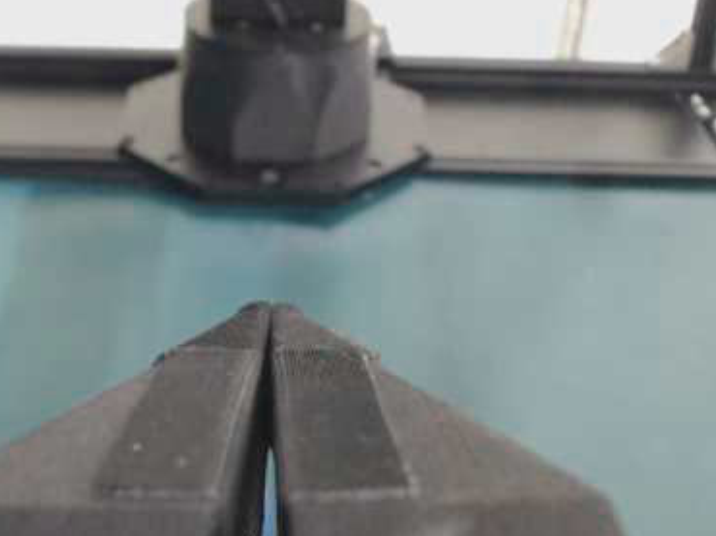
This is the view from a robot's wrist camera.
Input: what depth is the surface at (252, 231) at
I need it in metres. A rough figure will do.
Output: 0.69 metres.
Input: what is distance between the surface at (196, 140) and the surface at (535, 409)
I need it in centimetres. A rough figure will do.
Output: 29 centimetres.
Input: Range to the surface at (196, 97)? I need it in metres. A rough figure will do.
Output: 0.73 metres.
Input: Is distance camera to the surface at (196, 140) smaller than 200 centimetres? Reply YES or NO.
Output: YES.
